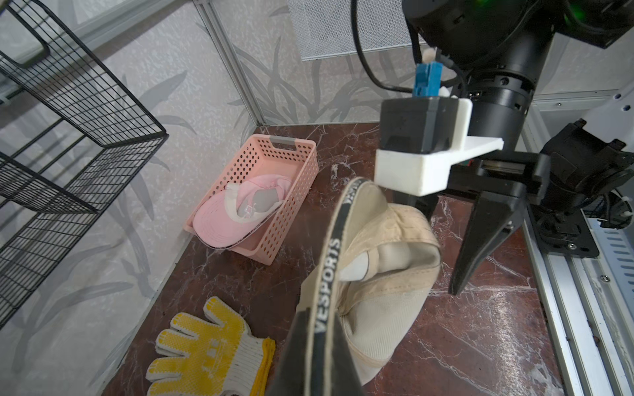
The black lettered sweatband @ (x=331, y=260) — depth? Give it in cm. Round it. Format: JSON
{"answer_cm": 8}
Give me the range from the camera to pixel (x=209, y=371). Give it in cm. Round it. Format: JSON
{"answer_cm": 38}
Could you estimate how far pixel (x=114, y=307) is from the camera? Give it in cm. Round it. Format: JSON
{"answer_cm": 45}
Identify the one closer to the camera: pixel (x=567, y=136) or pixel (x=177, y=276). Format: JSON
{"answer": "pixel (x=567, y=136)"}
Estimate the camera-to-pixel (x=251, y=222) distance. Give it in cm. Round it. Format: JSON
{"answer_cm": 47}
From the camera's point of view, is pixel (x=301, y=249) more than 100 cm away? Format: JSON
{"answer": false}
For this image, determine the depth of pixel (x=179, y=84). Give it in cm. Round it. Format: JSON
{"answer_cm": 56}
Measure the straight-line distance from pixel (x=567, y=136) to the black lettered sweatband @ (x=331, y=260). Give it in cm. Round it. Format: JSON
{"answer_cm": 44}
